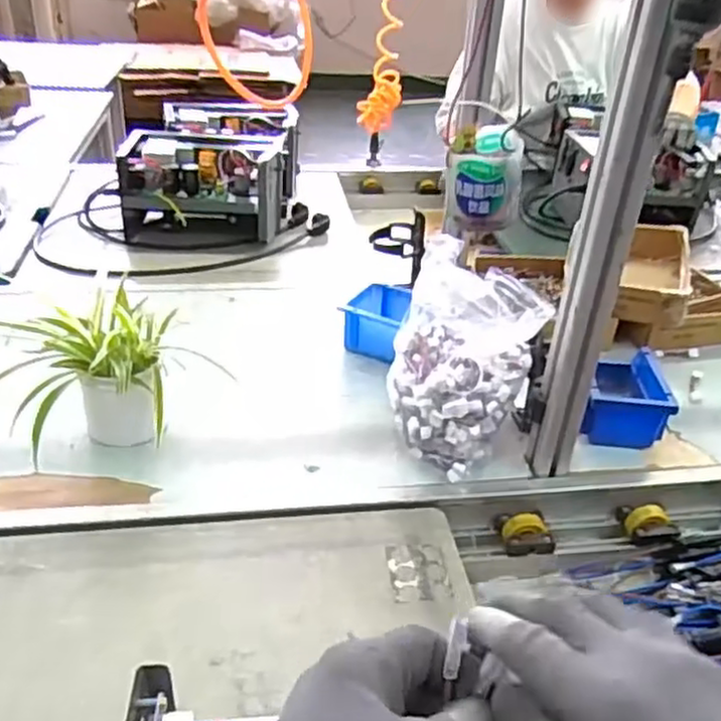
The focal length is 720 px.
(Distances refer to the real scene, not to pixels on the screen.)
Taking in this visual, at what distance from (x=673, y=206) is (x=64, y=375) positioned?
1257 millimetres

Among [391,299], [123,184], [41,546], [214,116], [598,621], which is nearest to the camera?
[598,621]

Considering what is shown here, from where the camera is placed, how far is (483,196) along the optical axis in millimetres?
586

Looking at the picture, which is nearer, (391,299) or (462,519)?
(462,519)

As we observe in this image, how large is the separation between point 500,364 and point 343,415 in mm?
235

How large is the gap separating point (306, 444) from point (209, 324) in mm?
288

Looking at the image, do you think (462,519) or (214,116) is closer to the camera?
(462,519)

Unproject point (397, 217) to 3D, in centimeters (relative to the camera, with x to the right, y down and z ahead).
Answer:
(8.7, -34.1, 171.7)

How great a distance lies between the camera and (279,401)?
3.121ft

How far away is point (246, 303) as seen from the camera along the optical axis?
1.139 metres

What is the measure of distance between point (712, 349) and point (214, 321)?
755mm

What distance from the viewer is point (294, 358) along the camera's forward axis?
3.358 feet

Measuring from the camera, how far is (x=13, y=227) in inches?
52.74

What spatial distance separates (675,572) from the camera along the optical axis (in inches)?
30.75

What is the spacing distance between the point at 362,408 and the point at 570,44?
117.6 cm

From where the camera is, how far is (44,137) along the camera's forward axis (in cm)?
179.2

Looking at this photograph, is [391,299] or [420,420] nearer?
[420,420]

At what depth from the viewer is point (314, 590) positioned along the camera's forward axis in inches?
27.02

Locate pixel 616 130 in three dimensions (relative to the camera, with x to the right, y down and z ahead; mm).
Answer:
(222, -199, 625)

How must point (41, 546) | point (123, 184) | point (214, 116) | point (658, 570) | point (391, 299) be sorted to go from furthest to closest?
1. point (214, 116)
2. point (123, 184)
3. point (391, 299)
4. point (658, 570)
5. point (41, 546)

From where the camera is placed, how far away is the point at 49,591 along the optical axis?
0.666 m

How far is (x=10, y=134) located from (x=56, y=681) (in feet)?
5.244

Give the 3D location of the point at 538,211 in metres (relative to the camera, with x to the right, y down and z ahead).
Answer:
(0.373, -0.312, 1.514)
